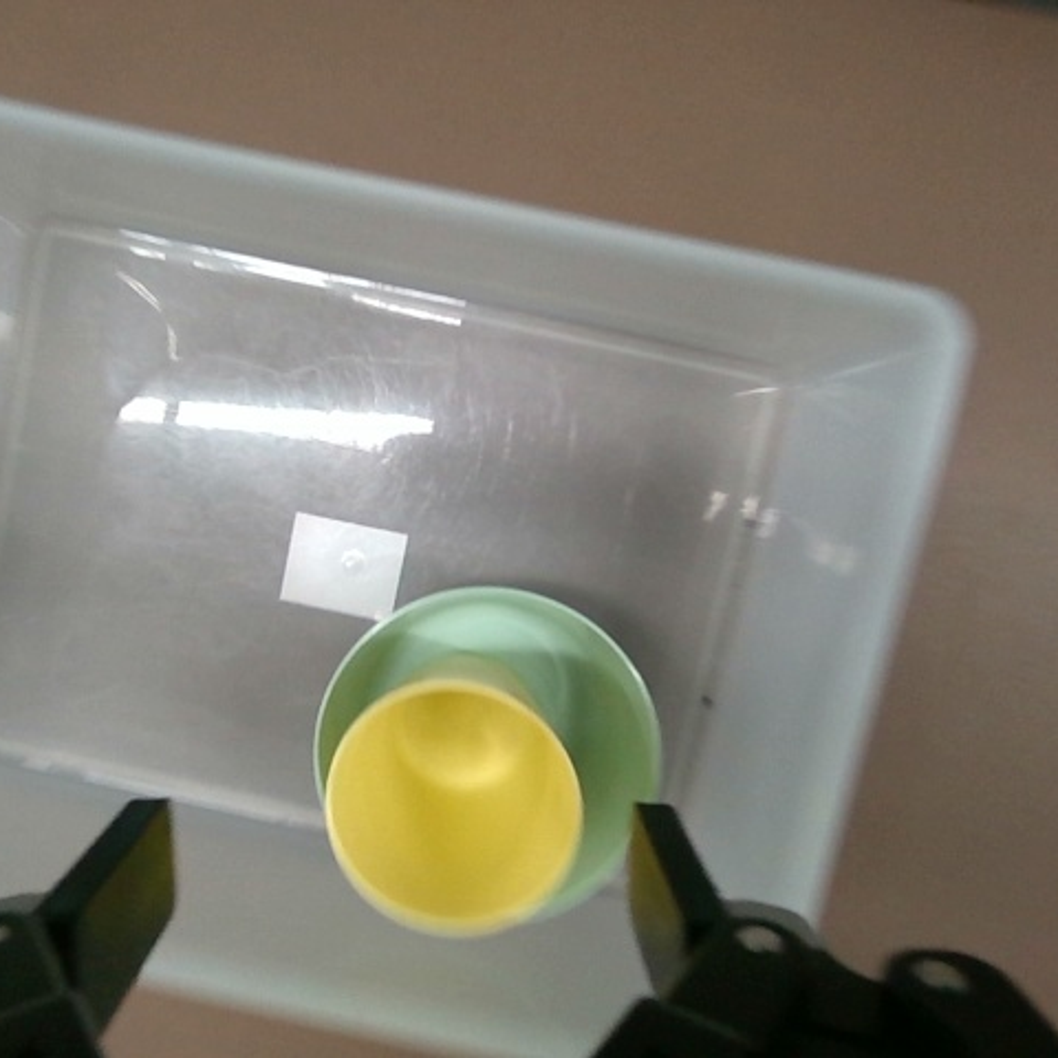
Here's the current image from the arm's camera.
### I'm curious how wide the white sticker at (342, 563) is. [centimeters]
4.6 cm

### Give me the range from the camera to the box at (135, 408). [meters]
0.339 m

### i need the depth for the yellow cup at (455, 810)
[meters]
0.315 m

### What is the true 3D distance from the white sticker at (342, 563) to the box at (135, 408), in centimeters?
10.3 cm

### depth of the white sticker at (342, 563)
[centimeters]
34.2 cm

